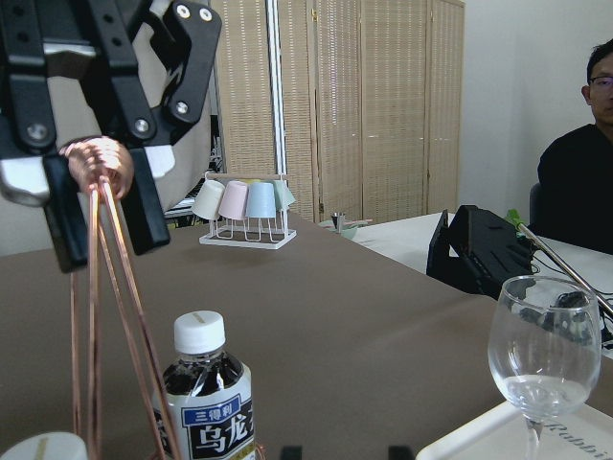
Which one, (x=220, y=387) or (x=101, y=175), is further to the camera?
(x=220, y=387)

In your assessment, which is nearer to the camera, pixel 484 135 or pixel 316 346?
pixel 316 346

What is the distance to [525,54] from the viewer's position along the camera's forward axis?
8.713 ft

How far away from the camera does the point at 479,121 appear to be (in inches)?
119.47

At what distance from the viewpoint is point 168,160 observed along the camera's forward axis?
17.1 cm

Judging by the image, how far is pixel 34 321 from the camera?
30.02 inches

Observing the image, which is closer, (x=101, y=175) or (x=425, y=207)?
(x=101, y=175)

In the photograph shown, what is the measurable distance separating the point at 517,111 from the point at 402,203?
1049mm

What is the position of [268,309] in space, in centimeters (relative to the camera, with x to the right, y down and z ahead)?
(-6.8, 14.0, 76.9)

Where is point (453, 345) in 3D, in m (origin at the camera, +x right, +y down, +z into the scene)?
(0.207, 0.166, 0.628)

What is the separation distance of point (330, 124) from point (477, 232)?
3.843ft

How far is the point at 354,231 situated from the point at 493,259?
0.603m

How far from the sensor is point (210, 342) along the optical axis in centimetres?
25.4

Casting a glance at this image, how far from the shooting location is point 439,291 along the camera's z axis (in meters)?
0.805

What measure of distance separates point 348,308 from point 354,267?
19.5 cm

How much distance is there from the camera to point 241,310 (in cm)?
77.4

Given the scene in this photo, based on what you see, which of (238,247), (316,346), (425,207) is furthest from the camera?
(425,207)

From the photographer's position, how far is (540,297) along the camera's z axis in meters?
0.349

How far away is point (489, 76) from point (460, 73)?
55.3 centimetres

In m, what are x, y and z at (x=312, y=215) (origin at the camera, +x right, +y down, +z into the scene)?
(0.023, -0.060, 1.976)

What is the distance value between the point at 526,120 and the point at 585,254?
1744 mm

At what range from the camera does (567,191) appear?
4.577 feet

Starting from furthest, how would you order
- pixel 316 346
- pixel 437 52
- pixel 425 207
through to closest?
pixel 425 207 → pixel 437 52 → pixel 316 346
